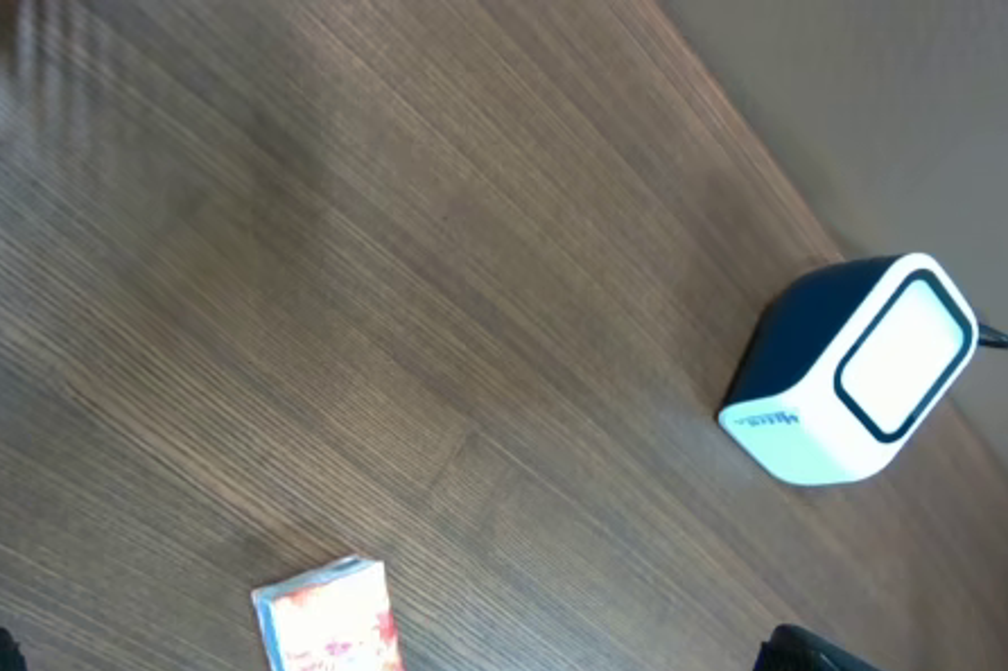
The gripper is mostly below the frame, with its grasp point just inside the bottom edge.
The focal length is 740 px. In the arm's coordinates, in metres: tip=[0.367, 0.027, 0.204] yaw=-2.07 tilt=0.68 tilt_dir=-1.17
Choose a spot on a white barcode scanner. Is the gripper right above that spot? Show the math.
White barcode scanner: pixel (869, 335)
Spot straight below the gripper: (142, 520)
Offset right in the image: about 0.358 m
Offset up in the image: about 0.095 m
Image right, in the arm's axes = (cos(yaw), sin(yaw)) = (cos(-2.07), sin(-2.07)) = (-0.479, -0.878)
Image up, in the arm's axes = (-sin(yaw), cos(yaw)) = (0.878, -0.479)
Move = offset right * image right + offset up * image up = 0.358 * (-0.479, -0.878) + 0.095 * (0.878, -0.479) = (-0.088, -0.360) m
New position = tip + move = (0.367, 0.027) + (-0.088, -0.360) = (0.279, -0.333) m
Length of the move = sqrt((-0.088)^2 + (-0.360)^2) = 0.371 m
Lined up (within 0.02 m)? 0.371 >= 0.02, so no
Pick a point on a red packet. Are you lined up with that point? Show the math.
Red packet: pixel (326, 617)
Spot straight below the gripper: (142, 520)
Offset right in the image: about 0.067 m
Offset up in the image: about -0.037 m
Image right, in the arm's axes = (cos(yaw), sin(yaw)) = (cos(-2.07), sin(-2.07)) = (-0.479, -0.878)
Image up, in the arm's axes = (-sin(yaw), cos(yaw)) = (0.878, -0.479)
Move = offset right * image right + offset up * image up = 0.067 * (-0.479, -0.878) + (-0.037) * (0.878, -0.479) = (-0.065, -0.041) m
New position = tip + move = (0.367, 0.027) + (-0.065, -0.041) = (0.302, -0.014) m
Length of the move = sqrt((-0.065)^2 + (-0.041)^2) = 0.077 m
Lined up (within 0.02 m)? 0.077 >= 0.02, so no
